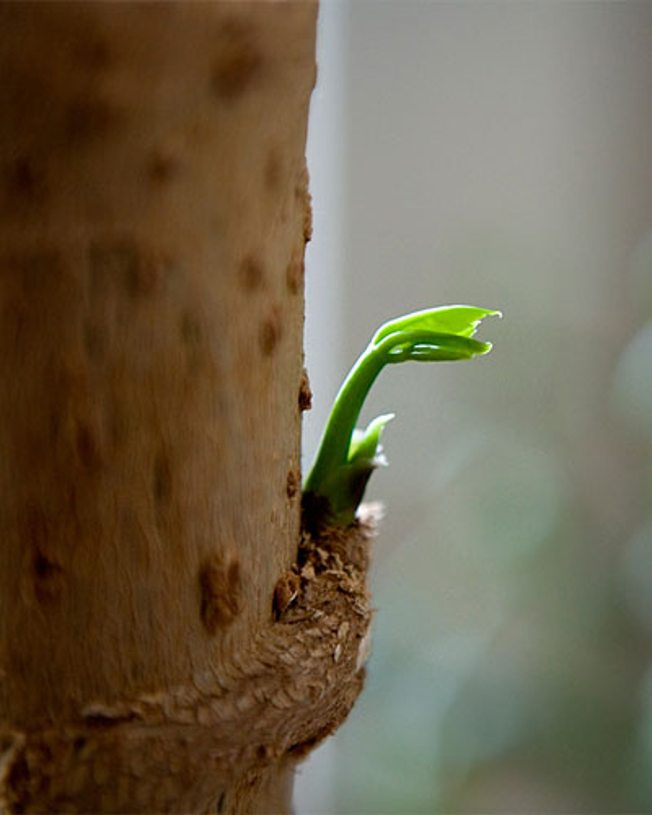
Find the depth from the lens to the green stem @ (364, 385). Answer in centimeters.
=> 14.4 centimeters.
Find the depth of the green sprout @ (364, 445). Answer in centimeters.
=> 14.7 centimeters.
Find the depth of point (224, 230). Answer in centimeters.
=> 11.9 centimeters.
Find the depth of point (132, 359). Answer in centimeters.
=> 11.8 centimeters.
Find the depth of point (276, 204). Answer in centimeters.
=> 12.3 centimeters.
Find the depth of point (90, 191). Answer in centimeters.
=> 11.5 centimeters.
